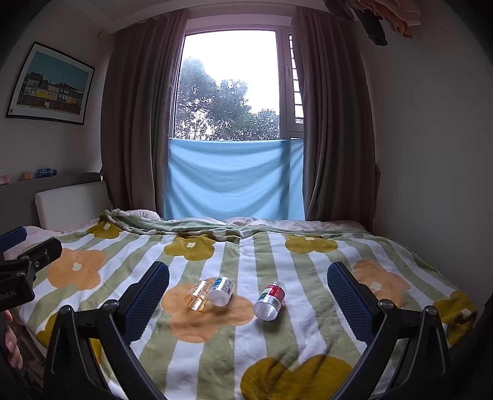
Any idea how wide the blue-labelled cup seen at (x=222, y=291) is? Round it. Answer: 6 cm, roughly.
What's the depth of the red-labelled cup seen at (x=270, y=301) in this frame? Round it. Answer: Roughly 43 cm.
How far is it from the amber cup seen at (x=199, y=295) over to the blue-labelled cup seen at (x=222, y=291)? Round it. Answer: Best guess: 7 cm.
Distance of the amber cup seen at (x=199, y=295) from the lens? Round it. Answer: About 48 cm.
